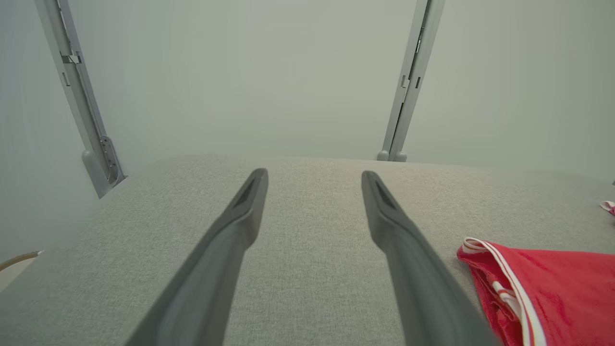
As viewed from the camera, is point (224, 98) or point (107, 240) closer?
point (107, 240)

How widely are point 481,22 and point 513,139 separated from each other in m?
0.45

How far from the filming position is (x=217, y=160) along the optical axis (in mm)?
446

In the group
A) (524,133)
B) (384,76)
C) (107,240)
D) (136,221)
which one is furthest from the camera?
(524,133)

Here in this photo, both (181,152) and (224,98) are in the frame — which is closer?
(224,98)

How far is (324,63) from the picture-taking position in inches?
28.01

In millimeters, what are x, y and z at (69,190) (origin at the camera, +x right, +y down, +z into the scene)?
(-668, 73, 623)

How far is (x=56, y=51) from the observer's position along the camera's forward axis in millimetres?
586

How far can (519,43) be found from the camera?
0.68 metres

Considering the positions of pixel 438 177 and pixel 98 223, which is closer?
pixel 98 223

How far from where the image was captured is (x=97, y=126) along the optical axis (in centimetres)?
77.0

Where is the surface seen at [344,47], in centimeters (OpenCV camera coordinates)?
(10.9, -35.0, 69.2)

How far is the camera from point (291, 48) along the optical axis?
689 millimetres

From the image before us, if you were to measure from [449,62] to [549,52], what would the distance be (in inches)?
12.81

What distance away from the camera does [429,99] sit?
2.517 feet

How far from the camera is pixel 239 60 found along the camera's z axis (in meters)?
0.70

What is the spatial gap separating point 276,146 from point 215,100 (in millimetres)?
251

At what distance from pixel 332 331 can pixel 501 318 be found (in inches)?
6.10

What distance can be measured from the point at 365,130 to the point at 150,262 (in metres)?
0.73

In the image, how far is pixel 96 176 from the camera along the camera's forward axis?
0.72 m

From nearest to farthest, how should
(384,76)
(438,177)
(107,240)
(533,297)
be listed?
(533,297) < (107,240) < (438,177) < (384,76)

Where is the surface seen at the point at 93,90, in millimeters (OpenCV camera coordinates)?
(-688, -240, 722)
